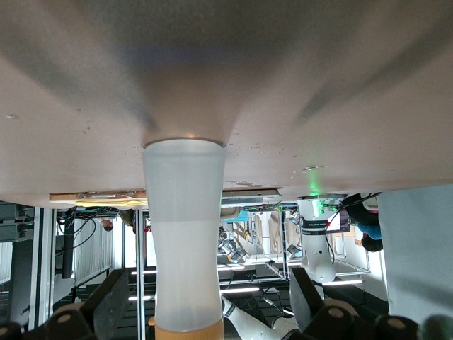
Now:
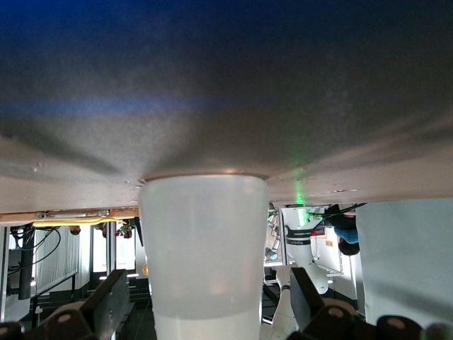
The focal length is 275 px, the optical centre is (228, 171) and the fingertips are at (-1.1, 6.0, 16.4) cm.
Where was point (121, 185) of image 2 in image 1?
[132, 151]
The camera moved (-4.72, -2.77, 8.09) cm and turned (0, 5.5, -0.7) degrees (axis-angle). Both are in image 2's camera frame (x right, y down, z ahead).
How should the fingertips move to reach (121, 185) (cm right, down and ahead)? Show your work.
Match in image 1: (132, 151)
Lens distortion: small
Without the rotation = (132, 151) rotated by (0, -5.5, 0.7) degrees = (102, 149)
Parallax in y = 149 - 185 = -36 px
Pixels from centre = 149 - 171 = -22 px
Depth = (focal length · move down - pixels from centre · move ahead) / parallax = (275 · (-2.77) - (-22) · 8.09) / (-36) = (-761.75 - (-177.98)) / (-36) = -583.77 / (-36) = 16.2 cm
Right of the camera = (x - centre x) · depth / focal length = (121 - 228) · 16.2 / 275 = -6.3 cm
Down from the camera = (y - centre y) · depth / focal length = (185 - 171) · 16.2 / 275 = 0.8 cm
Offset = (right, down, depth) - fingertips = (-6.3, 0.8, 16.2) - (-1.1, 6.0, 16.4) = (-5.2, -5.2, -0.2) cm
Between the fingers? no
